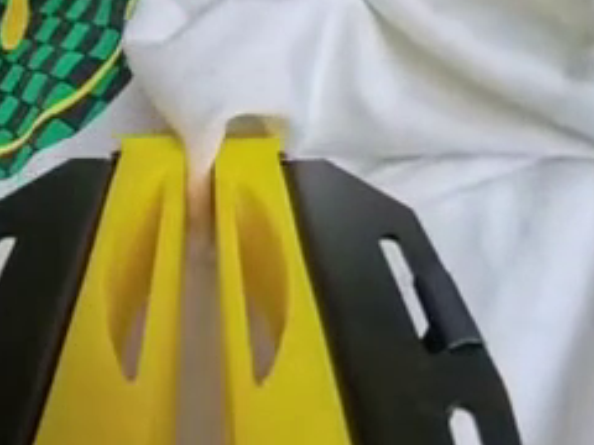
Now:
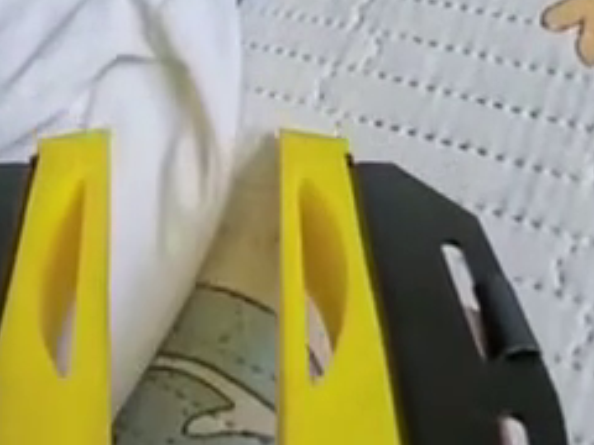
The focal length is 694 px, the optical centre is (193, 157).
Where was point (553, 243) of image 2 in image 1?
out of view
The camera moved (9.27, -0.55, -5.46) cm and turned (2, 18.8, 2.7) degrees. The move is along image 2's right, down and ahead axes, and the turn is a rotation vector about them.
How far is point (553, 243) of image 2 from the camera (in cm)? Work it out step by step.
Same point in image 1: out of view, so can't triangulate
Depth ≈ 19.4 cm
